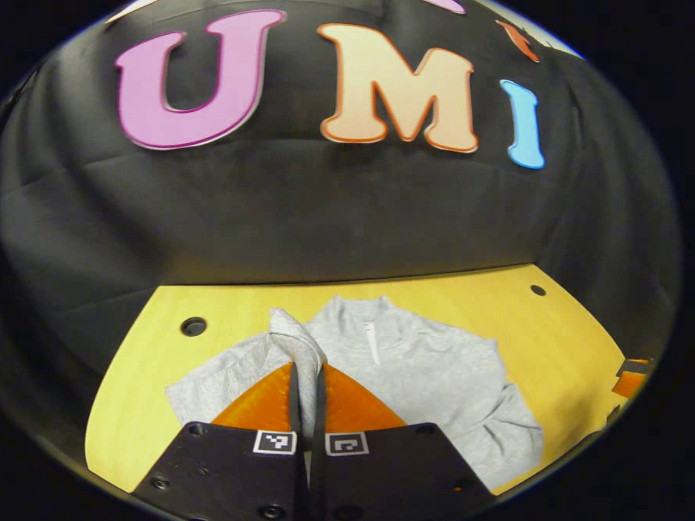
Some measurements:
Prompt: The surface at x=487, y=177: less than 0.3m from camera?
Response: no

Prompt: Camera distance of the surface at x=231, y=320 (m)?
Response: In this image, the depth of the surface at x=231, y=320 is roughly 0.404m.

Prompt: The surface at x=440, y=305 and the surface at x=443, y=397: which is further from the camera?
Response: As for the surface at x=440, y=305 and the surface at x=443, y=397, the farther away is the surface at x=440, y=305.

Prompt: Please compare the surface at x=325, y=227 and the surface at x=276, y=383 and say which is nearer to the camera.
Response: Of the surface at x=325, y=227 and the surface at x=276, y=383, the shallower in depth is the surface at x=276, y=383.

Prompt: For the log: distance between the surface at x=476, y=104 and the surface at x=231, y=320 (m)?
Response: The Euclidean distance from the surface at x=476, y=104 to the surface at x=231, y=320 measures 0.709m.

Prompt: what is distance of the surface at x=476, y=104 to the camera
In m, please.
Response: The surface at x=476, y=104 has a depth from the camera of 0.377m.

